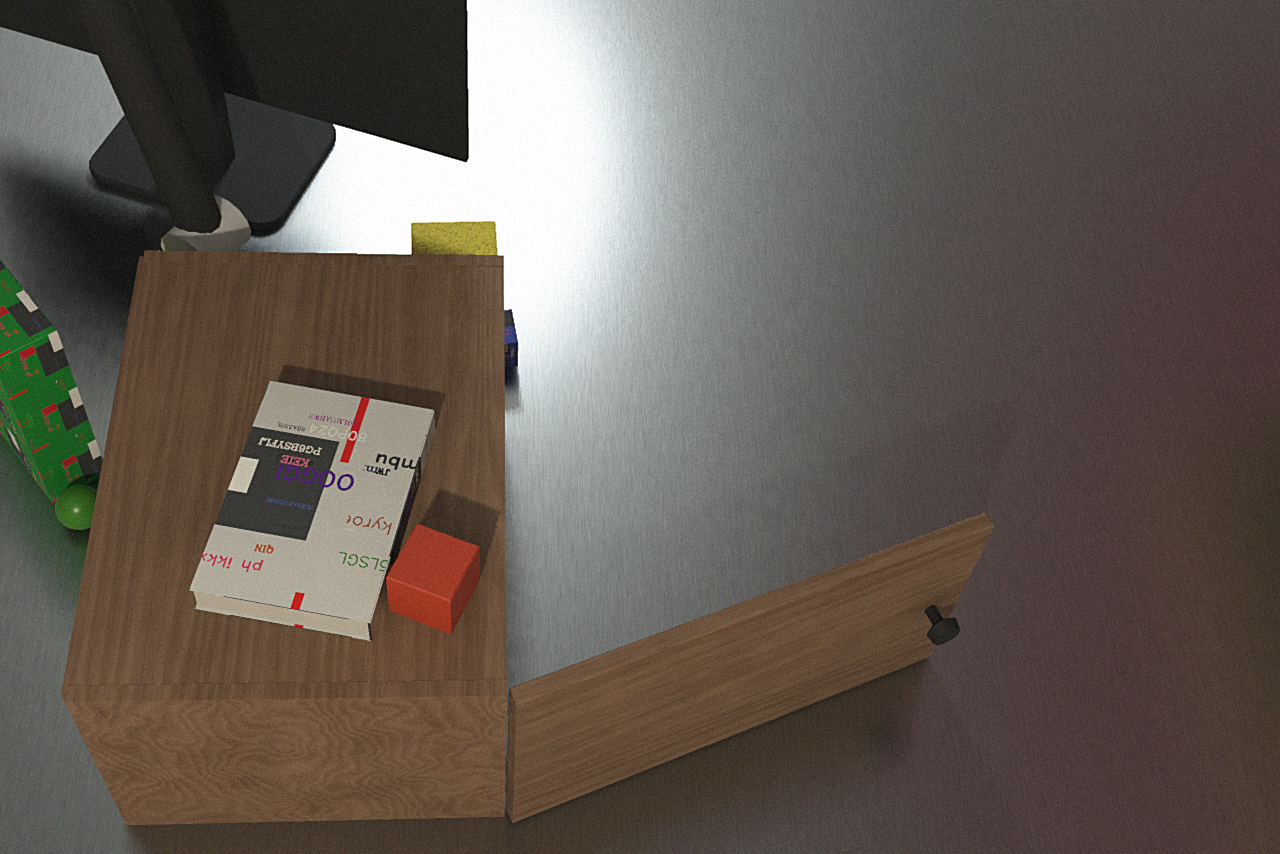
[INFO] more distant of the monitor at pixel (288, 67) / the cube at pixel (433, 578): monitor
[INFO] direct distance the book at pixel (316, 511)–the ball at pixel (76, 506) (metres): 0.34
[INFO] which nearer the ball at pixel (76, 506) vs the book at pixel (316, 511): book
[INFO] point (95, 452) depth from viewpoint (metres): 1.36
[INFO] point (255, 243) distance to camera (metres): 1.57
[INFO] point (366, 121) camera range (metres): 1.52
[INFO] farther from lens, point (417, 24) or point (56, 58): point (56, 58)
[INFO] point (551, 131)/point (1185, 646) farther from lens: point (551, 131)
